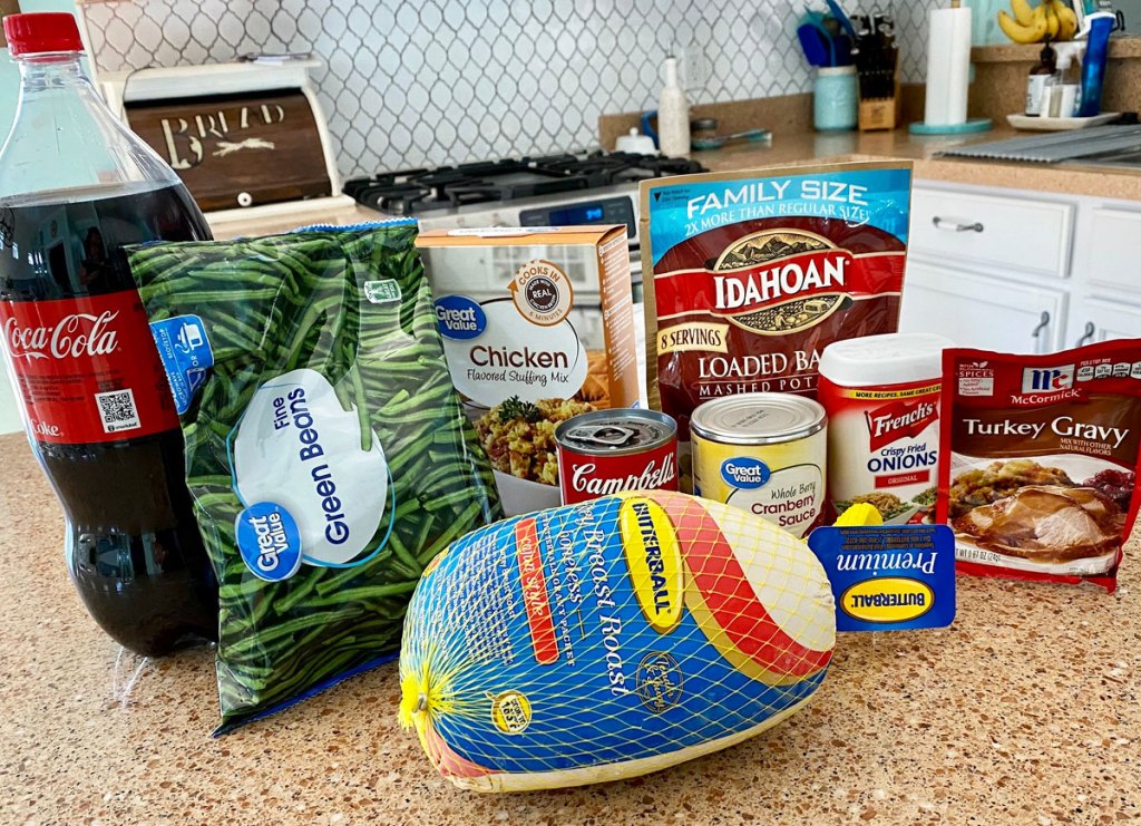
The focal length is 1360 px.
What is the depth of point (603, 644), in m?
0.635
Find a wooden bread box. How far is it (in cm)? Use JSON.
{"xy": [234, 130], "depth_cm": 213.4}
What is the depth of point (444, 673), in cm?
64.6
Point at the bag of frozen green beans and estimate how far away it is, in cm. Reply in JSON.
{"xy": [311, 444], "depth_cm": 74.7}
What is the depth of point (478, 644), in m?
0.642
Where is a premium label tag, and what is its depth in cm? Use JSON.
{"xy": [889, 575], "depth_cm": 73.9}
